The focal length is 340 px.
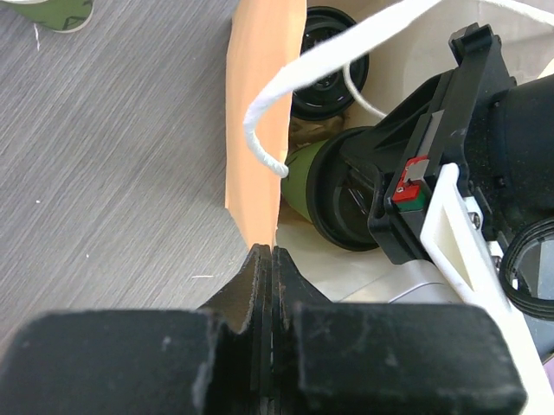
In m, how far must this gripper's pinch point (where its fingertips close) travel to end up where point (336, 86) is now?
0.182

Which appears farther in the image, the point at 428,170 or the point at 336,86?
the point at 336,86

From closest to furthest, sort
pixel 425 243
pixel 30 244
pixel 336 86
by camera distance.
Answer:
pixel 425 243, pixel 336 86, pixel 30 244

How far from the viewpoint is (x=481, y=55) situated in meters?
0.136

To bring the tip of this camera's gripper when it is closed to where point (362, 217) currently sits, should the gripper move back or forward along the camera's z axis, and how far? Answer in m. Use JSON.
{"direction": "forward", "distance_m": 0.089}

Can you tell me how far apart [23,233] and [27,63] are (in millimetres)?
166

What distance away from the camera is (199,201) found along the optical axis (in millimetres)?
384

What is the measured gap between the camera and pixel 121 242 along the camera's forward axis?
0.368m

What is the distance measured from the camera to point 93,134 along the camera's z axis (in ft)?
1.133

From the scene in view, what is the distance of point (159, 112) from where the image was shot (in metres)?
0.359

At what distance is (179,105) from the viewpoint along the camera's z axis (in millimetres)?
363

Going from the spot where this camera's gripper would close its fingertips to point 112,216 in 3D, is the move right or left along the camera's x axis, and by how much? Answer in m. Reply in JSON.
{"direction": "left", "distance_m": 0.174}

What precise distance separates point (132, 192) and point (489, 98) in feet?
1.098

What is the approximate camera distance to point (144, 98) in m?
0.353

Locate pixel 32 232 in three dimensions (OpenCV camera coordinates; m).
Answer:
(-0.251, 0.023, 0.344)

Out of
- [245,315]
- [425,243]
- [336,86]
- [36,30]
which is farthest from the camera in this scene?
[36,30]

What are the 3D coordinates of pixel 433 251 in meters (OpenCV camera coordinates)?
(0.049, 0.013, 0.106)

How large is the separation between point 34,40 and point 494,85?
1.264 ft

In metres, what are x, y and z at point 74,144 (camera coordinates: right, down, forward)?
(-0.207, -0.066, 0.342)

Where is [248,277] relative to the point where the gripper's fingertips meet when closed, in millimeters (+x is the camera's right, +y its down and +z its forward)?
(-6, 2, -47)

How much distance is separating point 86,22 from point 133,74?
0.200 ft

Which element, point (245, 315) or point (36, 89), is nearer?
point (245, 315)

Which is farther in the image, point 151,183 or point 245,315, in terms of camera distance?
point 151,183

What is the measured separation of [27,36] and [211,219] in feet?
0.815

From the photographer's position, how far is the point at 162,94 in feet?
1.170

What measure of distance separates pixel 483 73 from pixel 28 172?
387 millimetres

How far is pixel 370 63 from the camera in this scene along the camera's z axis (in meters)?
0.278
